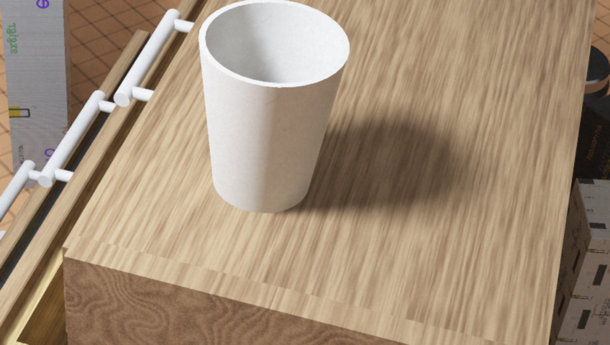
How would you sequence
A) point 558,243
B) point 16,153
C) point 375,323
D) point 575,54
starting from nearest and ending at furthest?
point 375,323, point 558,243, point 575,54, point 16,153

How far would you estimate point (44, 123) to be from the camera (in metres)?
1.14

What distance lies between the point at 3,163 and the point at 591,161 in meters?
0.56

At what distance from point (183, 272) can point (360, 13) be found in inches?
10.29

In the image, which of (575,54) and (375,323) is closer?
(375,323)

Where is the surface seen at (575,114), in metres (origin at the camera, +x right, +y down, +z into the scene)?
(0.162, -0.035, 0.748)

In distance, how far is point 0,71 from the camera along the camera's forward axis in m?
1.32

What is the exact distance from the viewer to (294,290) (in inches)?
24.31

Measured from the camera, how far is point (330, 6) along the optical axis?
0.81 metres

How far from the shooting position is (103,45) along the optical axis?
137.3 cm

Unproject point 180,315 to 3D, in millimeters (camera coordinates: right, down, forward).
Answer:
(-62, 72, 625)

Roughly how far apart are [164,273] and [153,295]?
0.01 metres

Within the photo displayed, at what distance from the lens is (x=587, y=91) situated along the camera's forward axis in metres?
1.16

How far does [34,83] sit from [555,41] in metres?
0.50

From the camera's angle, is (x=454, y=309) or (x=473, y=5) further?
(x=473, y=5)

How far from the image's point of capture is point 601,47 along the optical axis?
146.3cm

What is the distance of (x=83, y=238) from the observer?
63.0 cm

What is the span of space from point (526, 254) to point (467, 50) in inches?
7.13

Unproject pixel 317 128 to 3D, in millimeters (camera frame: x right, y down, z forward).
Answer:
(6, -22, 625)

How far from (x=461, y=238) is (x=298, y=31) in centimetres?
13.8

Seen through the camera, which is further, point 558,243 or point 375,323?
point 558,243

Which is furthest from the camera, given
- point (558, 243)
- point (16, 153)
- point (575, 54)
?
point (16, 153)

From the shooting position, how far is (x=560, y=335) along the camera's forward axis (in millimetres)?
1022
